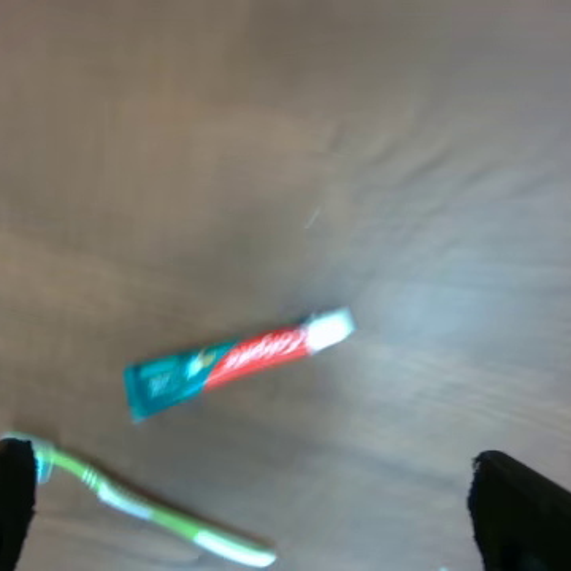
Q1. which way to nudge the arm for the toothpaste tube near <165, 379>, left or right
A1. The toothpaste tube near <165, 379>? left.

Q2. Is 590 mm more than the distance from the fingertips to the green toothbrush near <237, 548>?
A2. yes

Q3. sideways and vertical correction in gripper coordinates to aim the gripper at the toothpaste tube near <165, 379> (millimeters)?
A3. You'd move 55 mm left and 131 mm down.

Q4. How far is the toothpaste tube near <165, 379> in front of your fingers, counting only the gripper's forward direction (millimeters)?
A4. Close to 205 mm.

